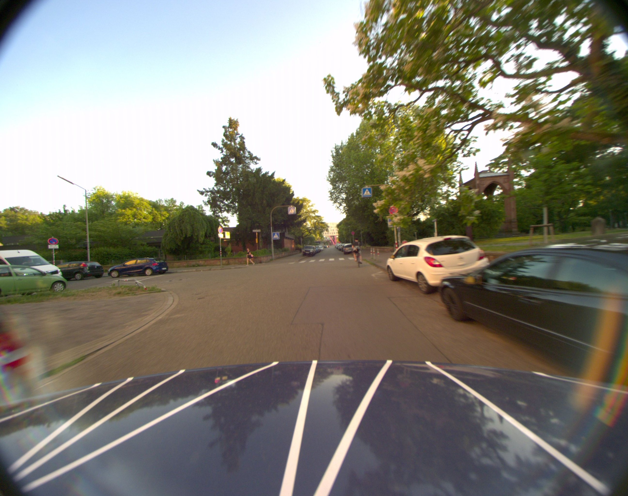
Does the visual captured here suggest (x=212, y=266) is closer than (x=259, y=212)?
Yes

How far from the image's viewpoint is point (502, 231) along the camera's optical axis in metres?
32.8

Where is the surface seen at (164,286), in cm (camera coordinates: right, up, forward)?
(-833, -199, 1220)

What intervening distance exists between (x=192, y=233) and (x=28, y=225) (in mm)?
92006

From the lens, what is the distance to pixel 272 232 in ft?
103

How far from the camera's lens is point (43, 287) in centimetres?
1060

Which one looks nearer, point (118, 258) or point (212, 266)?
point (212, 266)

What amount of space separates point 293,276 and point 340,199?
2709 cm

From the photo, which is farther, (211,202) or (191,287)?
(211,202)

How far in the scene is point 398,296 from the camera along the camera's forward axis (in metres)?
6.74

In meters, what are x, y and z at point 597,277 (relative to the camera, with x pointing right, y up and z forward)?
(2.45, -0.23, 1.92)

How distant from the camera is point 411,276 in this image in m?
6.52

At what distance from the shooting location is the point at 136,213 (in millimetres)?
50610

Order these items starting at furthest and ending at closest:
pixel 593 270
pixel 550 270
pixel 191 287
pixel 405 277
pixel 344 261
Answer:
pixel 344 261
pixel 191 287
pixel 405 277
pixel 550 270
pixel 593 270

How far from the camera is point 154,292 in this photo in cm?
973

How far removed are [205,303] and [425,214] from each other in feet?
106

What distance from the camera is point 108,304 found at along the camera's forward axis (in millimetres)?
7768

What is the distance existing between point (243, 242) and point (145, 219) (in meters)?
37.6

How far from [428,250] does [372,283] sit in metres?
3.53

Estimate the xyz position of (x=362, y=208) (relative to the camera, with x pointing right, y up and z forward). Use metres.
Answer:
(6.93, 6.27, 32.66)

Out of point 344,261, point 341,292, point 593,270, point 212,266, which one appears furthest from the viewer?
point 212,266

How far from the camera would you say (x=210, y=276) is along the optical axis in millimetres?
14864

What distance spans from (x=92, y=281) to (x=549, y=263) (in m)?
24.8
